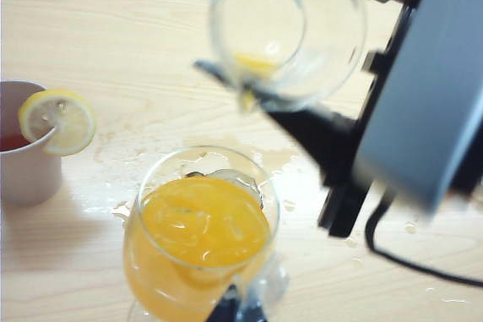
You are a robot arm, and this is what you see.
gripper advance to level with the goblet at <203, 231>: 8.9 centimeters
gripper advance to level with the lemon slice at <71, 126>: 20.5 centimeters
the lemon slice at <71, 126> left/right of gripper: left
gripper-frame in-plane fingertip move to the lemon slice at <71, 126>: 15.4 centimeters to the left / 5.2 centimeters down
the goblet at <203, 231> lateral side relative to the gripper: left
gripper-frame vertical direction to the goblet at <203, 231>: down
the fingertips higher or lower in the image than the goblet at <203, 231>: lower
